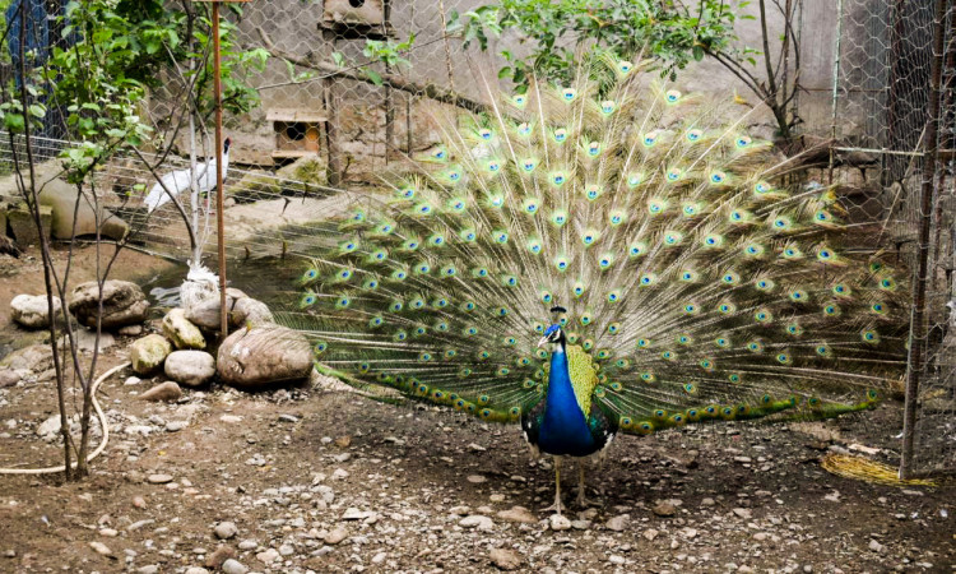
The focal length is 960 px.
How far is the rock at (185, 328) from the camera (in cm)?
550.8
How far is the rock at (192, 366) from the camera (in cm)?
536.7
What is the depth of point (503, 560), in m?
3.78
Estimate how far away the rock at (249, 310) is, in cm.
560.5
